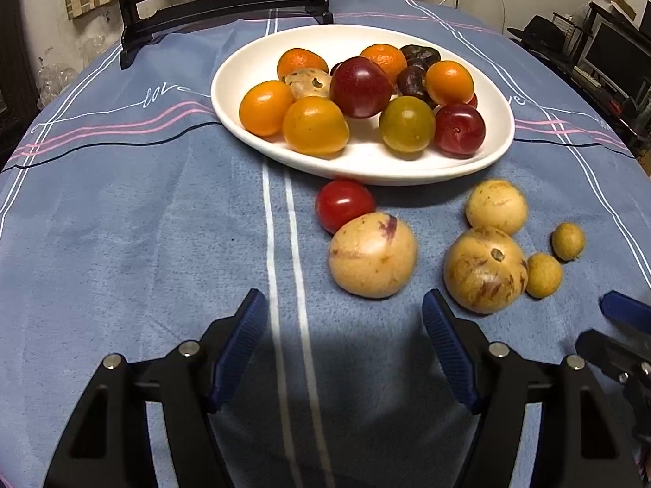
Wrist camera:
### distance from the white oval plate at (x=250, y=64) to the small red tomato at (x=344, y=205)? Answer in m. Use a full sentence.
The white oval plate at (x=250, y=64) and the small red tomato at (x=344, y=205) sit about 0.19 m from each other.

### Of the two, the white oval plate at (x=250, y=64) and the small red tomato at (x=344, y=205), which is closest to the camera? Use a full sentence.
From the camera's viewpoint, the closer of the white oval plate at (x=250, y=64) and the small red tomato at (x=344, y=205) is the small red tomato.

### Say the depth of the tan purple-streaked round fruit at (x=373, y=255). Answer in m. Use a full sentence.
The tan purple-streaked round fruit at (x=373, y=255) lies at roughly 0.12 m from the camera.

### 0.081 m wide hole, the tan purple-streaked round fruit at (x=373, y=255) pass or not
Yep.

